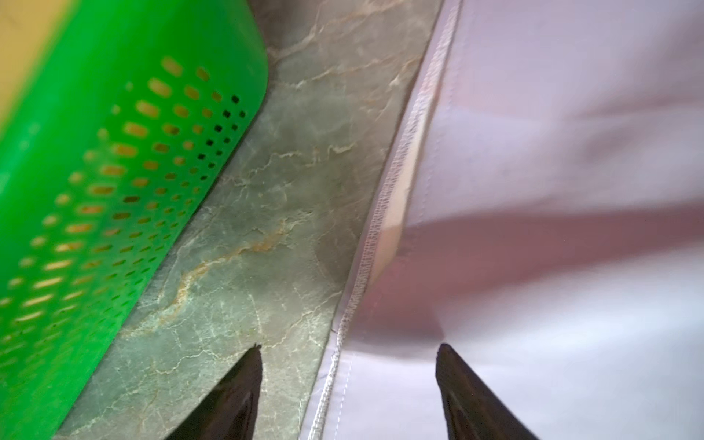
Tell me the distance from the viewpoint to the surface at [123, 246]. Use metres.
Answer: Close to 0.106 metres.
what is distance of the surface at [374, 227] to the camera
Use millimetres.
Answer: Maybe 133 millimetres.
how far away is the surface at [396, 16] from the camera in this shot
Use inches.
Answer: I'd say 5.2 inches.
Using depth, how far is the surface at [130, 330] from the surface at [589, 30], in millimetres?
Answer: Around 297 millimetres.
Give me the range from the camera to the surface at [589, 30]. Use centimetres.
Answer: 11.2 centimetres from the camera.
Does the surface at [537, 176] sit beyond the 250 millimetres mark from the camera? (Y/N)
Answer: N
